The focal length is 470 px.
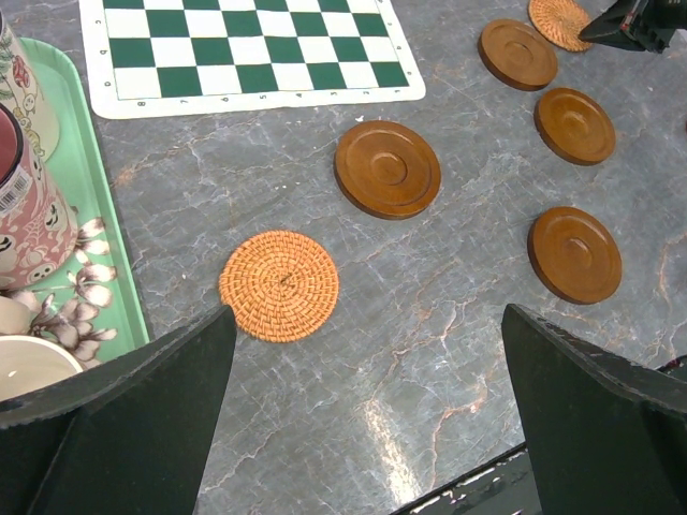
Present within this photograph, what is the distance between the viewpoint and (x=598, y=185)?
1.743ft

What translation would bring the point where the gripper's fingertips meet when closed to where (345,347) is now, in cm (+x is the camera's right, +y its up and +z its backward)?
(-0.6, -5.6, -24.3)

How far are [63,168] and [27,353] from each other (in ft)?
0.638

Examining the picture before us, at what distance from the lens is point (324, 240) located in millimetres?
425

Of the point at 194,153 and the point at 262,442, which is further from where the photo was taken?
the point at 194,153

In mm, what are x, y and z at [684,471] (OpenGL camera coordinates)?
(47, -30, -60)

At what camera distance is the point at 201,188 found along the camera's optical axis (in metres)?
0.419

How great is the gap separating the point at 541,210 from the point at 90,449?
0.500m

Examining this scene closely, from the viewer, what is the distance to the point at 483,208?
47.9cm

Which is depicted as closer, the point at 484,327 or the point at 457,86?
the point at 484,327

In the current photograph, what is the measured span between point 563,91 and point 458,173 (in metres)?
0.206

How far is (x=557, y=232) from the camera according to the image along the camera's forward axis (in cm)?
47.8

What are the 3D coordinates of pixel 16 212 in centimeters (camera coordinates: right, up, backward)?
(-19.0, 2.6, -28.2)

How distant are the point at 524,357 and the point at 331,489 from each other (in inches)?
10.79

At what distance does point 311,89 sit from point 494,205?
226mm

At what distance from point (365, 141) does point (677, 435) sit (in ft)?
1.409

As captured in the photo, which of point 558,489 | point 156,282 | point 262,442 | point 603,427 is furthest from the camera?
point 156,282

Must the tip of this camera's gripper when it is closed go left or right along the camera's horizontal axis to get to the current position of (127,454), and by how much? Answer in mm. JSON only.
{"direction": "left", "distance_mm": 47}

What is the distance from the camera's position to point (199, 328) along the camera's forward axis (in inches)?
4.78

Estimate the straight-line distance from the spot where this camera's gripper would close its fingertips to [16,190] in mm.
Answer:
235

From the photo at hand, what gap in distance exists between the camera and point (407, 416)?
380 millimetres

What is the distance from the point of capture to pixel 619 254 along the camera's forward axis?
498mm

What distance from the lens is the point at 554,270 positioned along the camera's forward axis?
45.8 centimetres

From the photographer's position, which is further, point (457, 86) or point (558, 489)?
point (457, 86)

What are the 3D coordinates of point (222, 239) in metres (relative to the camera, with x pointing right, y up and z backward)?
(-0.102, 0.015, -0.405)

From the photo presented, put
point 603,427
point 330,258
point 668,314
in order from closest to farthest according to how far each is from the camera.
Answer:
1. point 603,427
2. point 330,258
3. point 668,314

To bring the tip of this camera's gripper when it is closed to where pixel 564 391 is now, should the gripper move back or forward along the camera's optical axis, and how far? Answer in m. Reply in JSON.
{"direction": "back", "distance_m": 0.050}
